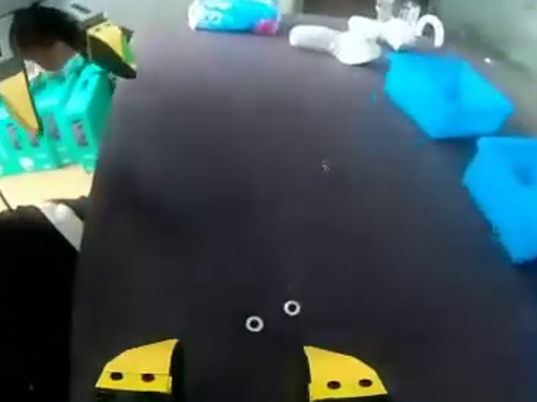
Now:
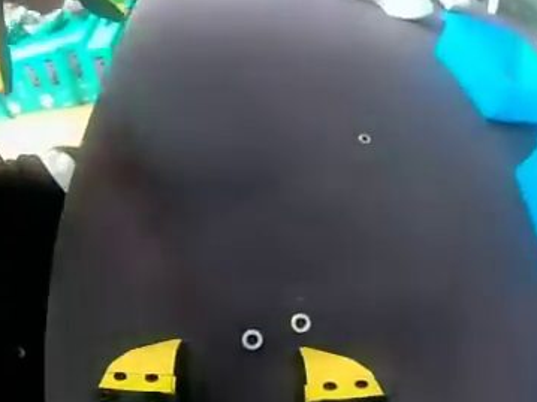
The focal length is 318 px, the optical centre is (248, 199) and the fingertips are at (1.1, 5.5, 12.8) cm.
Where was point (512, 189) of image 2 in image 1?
[463, 193]
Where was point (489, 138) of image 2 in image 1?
[439, 155]
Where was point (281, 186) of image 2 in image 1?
[263, 207]
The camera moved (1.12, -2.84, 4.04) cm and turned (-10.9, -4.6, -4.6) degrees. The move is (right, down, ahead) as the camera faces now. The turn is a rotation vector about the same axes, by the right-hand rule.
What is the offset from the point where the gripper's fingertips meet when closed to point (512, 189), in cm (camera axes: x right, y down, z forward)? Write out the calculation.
In image 1: (463, 193)
Lens distortion: too large to triangulate
Estimated depth ~ 19.8 cm
Right of the camera ~ 22.0 cm
Down from the camera ~ -0.9 cm
From the fingertips = (right, down, depth) - fingertips = (22.0, -0.9, 19.8) - (1.1, 5.5, 12.8) = (20.9, -6.4, 7.0) cm
Between the fingers? no
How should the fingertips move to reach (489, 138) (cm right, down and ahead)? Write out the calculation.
In image 1: (439, 155)
Lens distortion: too large to triangulate
Estimated depth ~ 22.5 cm
Right of the camera ~ 22.0 cm
Down from the camera ~ -5.6 cm
From the fingertips = (right, down, depth) - fingertips = (22.0, -5.6, 22.5) - (1.1, 5.5, 12.8) = (20.9, -11.1, 9.7) cm
Between the fingers? no
